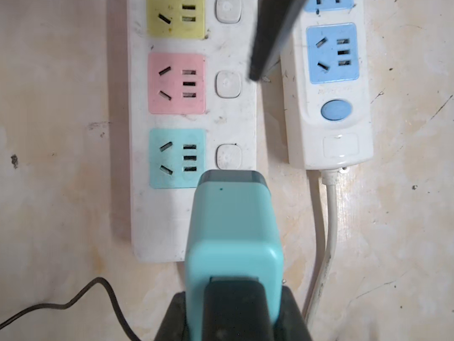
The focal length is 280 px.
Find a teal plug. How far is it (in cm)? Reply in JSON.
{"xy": [234, 242], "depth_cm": 7.2}
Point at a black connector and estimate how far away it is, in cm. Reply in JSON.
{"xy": [237, 326], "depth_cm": 6.2}
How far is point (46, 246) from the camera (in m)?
0.194
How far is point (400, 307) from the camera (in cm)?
23.0
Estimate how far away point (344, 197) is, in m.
0.219
